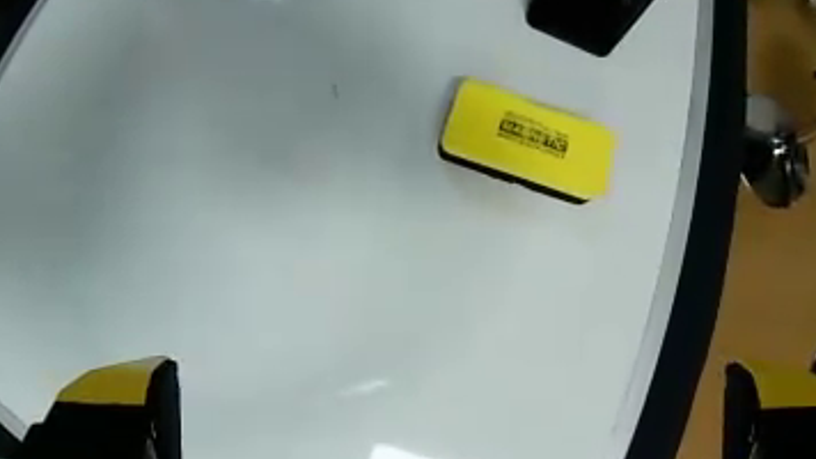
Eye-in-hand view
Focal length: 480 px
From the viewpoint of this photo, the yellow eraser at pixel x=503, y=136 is 29.9 centimeters away.
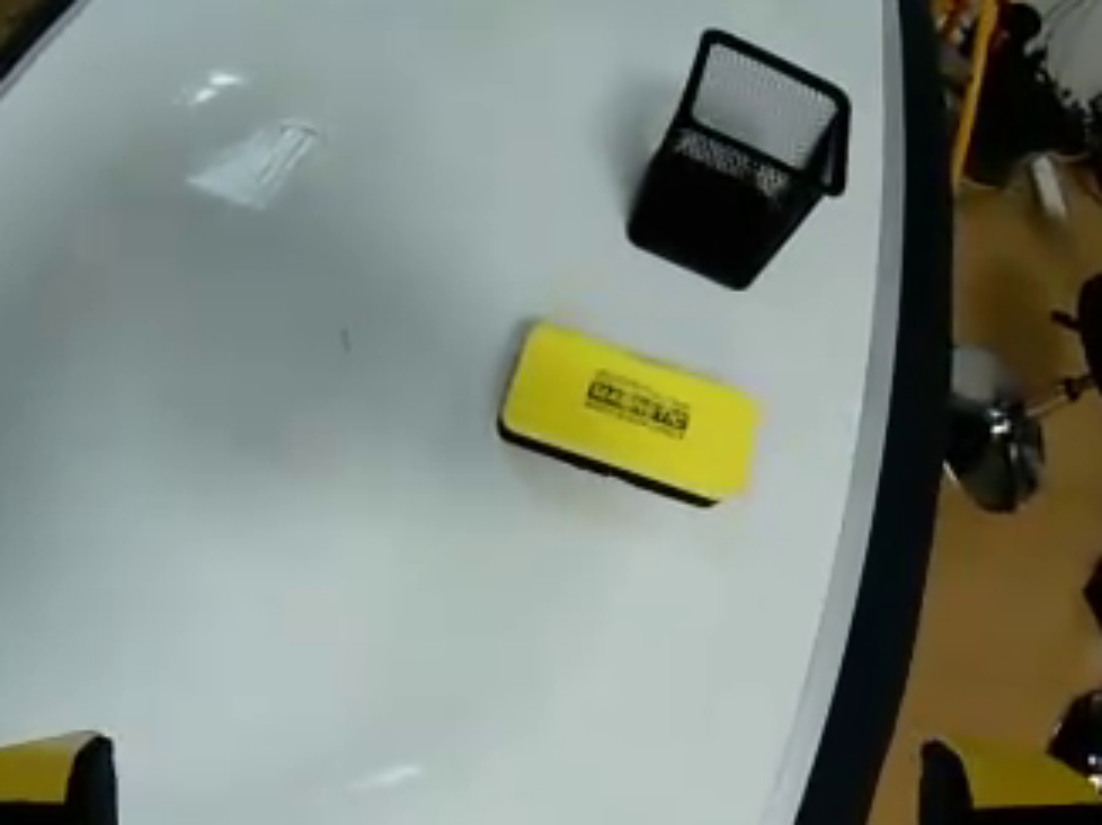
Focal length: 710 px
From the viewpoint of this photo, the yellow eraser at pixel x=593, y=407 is 29.9 centimeters away.
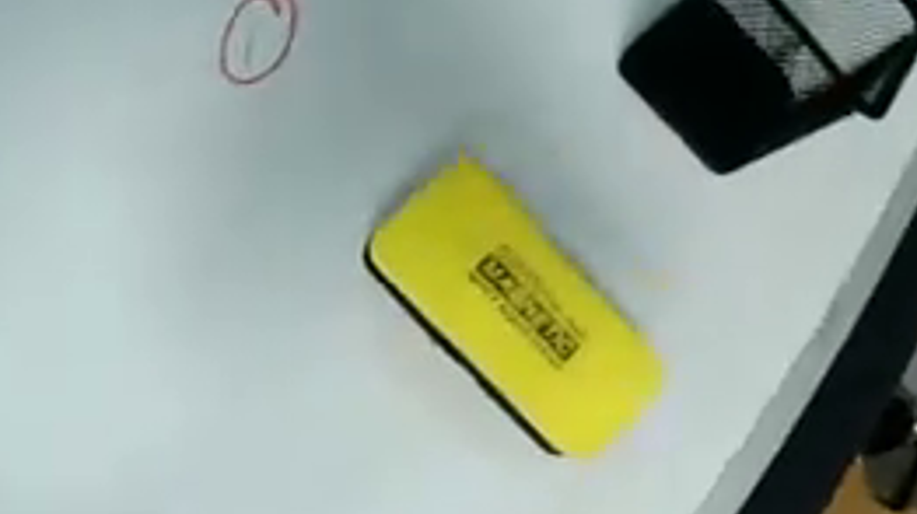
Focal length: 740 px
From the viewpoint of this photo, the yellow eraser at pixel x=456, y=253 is 24.5 centimeters away.
